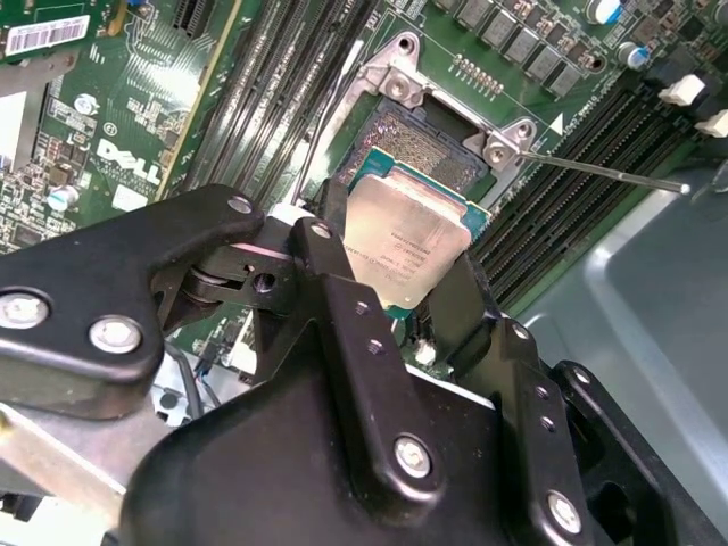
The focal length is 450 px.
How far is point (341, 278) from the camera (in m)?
0.09
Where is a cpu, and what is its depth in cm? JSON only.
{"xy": [404, 239], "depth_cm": 14.7}
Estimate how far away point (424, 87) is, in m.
0.16
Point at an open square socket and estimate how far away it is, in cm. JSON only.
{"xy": [439, 147], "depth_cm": 17.7}
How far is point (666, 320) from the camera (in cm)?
16.1
